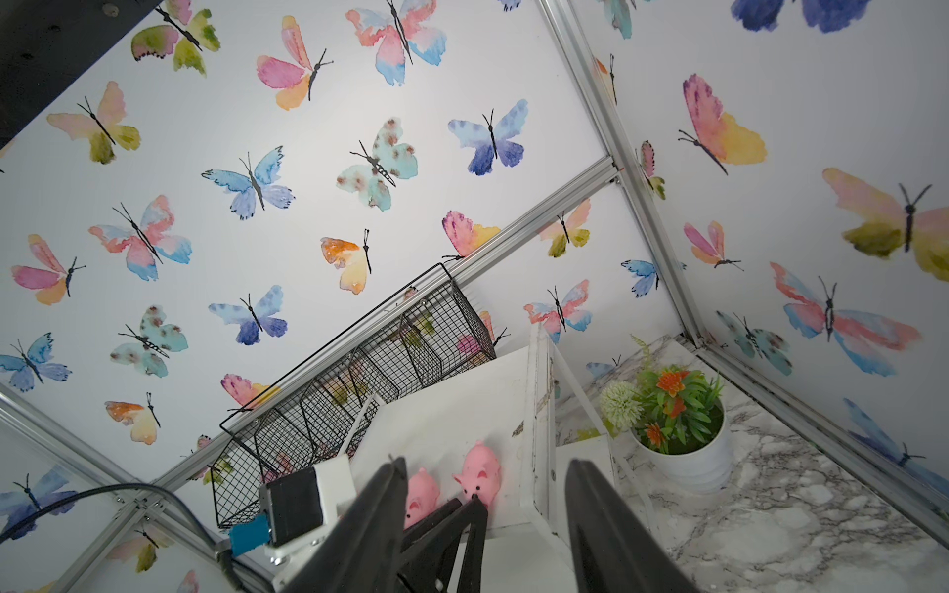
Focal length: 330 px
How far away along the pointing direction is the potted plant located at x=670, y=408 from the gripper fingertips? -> around 269 millimetres
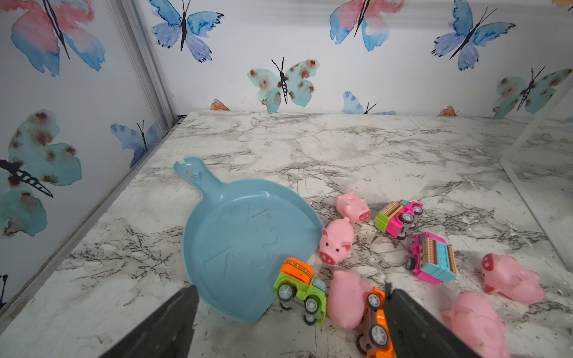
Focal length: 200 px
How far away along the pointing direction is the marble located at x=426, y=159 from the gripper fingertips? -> around 264 millimetres
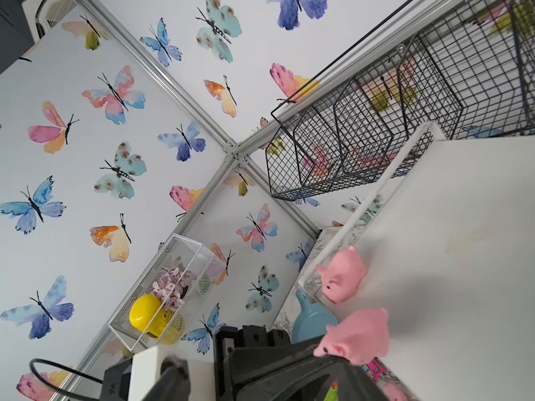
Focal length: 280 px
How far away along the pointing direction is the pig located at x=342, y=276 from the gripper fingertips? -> around 141 millimetres
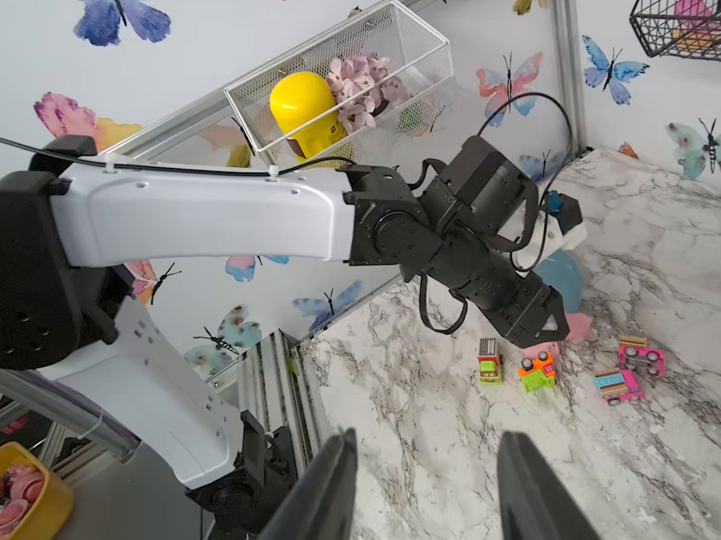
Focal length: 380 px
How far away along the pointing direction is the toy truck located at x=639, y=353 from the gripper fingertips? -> around 285 millimetres
